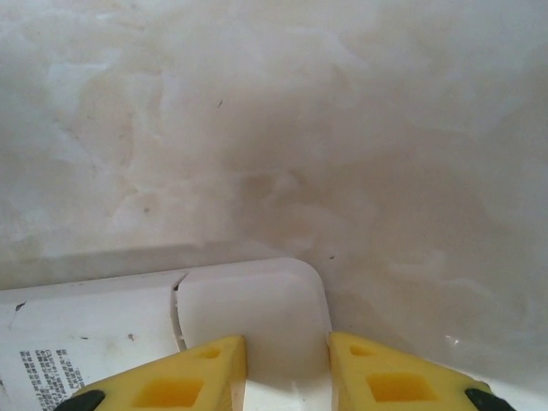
From the viewpoint of this photo, point (221, 380) is 0.067 metres away.
Taking depth into account, point (495, 55) and point (328, 166) are 0.042 metres apart.
The range from the camera to point (495, 55) is 0.076 metres.
Point (278, 400) and point (221, 380) are 0.039 metres apart.
Seen from the camera, point (356, 2) lies at a depth of 0.081 metres.
In this image, the depth of point (278, 400) is roughly 0.098 metres.
A string stretched from point (509, 397) to point (356, 2) would measure 0.104 metres.
